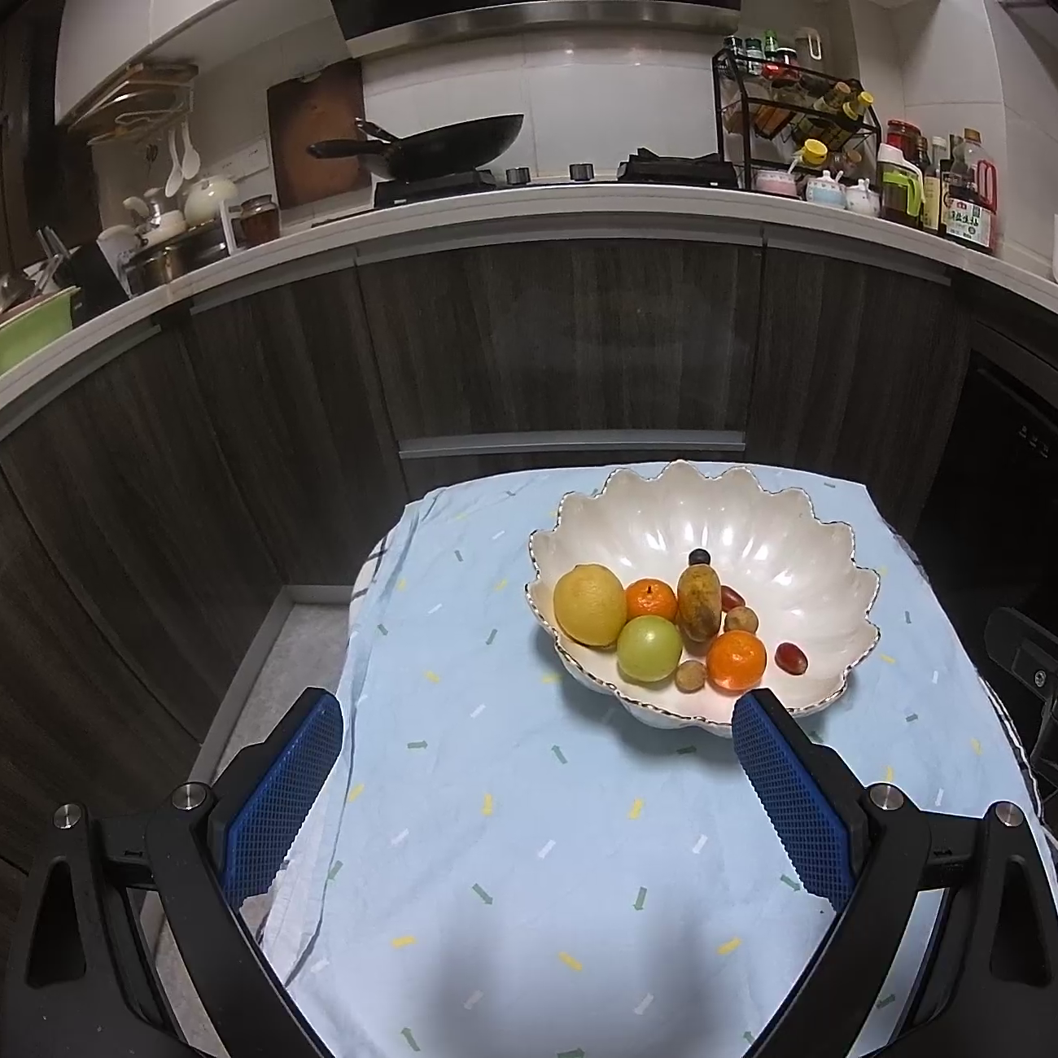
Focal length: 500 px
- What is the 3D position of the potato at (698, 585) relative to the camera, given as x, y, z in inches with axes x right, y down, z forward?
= (4.8, 0.9, 14.4)
